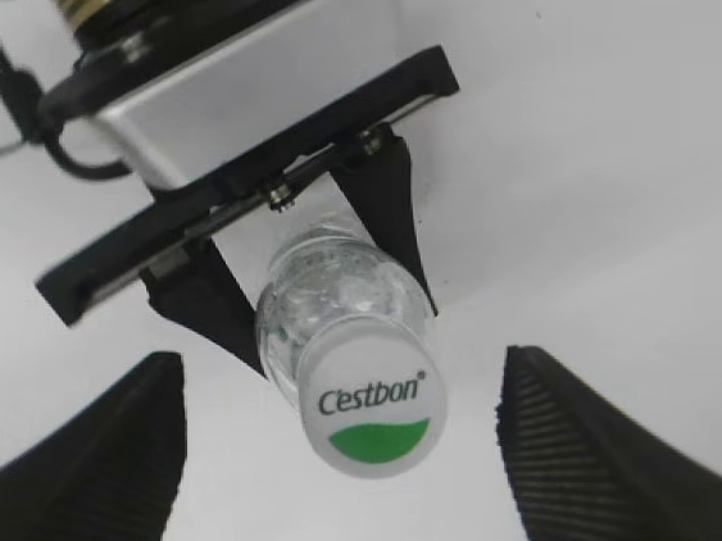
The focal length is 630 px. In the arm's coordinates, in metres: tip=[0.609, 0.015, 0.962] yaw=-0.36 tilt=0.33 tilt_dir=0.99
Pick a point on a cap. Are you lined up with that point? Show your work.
Cap: at (376, 401)
Going straight down, the gripper lands at: (343, 381)
Gap right in the picture ≈ 0.006 m
Gap up in the picture ≈ -0.005 m
Picture right, in the arm's axes = (cos(yaw), sin(yaw)) = (cos(-0.36), sin(-0.36)) = (0.936, -0.352)
Picture up, in the arm's axes = (-sin(yaw), cos(yaw)) = (0.352, 0.936)
Move = gap right × picture right + gap up × picture up = 0.006 × (0.936, -0.352) + (-0.005) × (0.352, 0.936) = (0.004, -0.007) m
Target = tip + move = (0.609, 0.015) + (0.004, -0.007) = (0.613, 0.008) m
Length of the move = √(0.004² + (-0.007)²) = 0.008 m
Lined up (within 0.02 m)? 0.008 < 0.02, so yes
